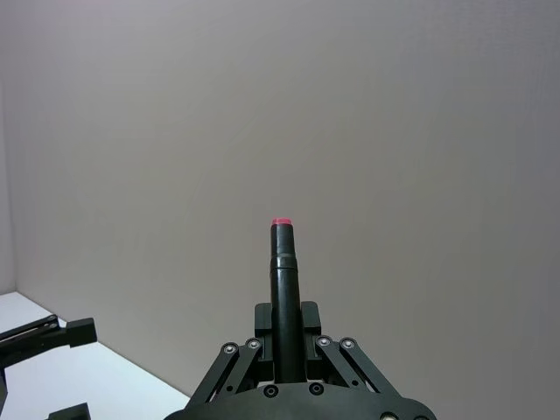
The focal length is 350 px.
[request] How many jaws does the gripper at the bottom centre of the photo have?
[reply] Two jaws
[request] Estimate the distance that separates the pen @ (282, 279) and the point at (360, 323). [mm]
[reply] About 179 millimeters
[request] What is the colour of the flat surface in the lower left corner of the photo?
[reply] The flat surface in the lower left corner is white.
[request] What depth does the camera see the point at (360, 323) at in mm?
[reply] About 306 millimeters
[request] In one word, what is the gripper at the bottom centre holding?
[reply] Pen
